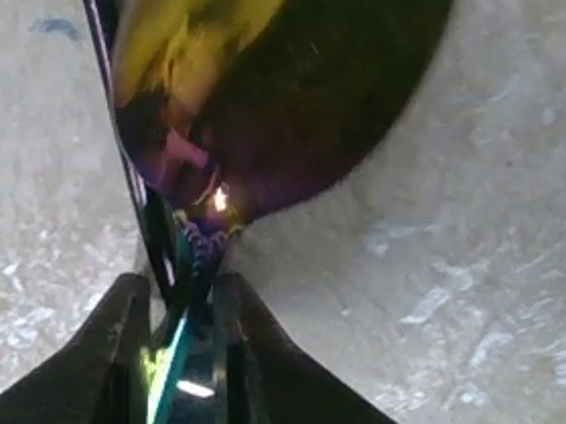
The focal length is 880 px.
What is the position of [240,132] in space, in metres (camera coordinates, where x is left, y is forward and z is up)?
(0.006, 0.121, 0.011)

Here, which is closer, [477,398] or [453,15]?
[453,15]

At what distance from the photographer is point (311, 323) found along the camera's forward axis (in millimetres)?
154

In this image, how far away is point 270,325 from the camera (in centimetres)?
11.8

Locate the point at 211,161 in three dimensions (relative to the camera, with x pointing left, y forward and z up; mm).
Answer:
(10, 122, 7)

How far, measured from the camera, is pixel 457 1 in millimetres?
128

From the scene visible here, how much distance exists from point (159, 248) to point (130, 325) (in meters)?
0.031

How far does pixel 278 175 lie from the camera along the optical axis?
0.126m

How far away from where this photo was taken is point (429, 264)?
0.483ft

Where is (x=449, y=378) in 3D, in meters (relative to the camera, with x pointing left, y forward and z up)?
(-0.028, 0.157, -0.029)

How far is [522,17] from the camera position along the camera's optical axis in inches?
5.06

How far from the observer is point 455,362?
0.509ft

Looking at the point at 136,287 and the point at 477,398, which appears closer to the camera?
the point at 136,287

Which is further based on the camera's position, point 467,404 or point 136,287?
point 467,404

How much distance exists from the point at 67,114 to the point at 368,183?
0.162 feet

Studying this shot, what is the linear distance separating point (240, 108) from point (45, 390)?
4.7 centimetres

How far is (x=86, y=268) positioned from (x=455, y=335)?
0.064 m

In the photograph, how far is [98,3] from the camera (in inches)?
5.11

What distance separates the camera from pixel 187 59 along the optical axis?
11.7 centimetres

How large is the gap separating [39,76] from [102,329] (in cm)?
4.6
